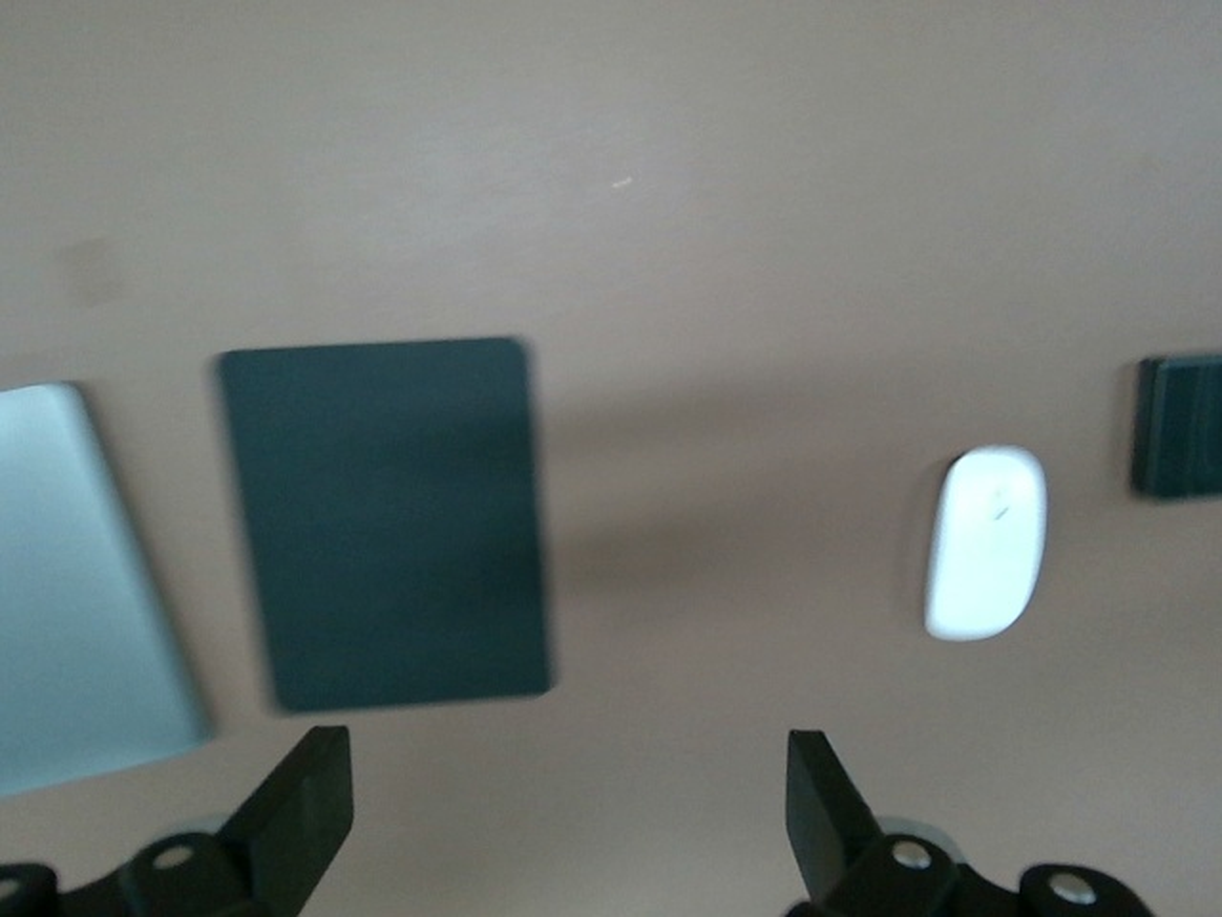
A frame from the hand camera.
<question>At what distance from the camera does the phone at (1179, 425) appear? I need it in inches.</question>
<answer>Its depth is about 17 in.</answer>
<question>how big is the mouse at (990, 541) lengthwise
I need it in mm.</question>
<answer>Looks like 116 mm.</answer>
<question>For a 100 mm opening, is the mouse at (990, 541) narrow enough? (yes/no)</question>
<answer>yes</answer>
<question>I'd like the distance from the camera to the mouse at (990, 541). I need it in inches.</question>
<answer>The depth is 17 in.</answer>
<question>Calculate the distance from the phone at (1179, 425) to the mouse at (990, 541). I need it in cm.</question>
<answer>It's about 13 cm.</answer>
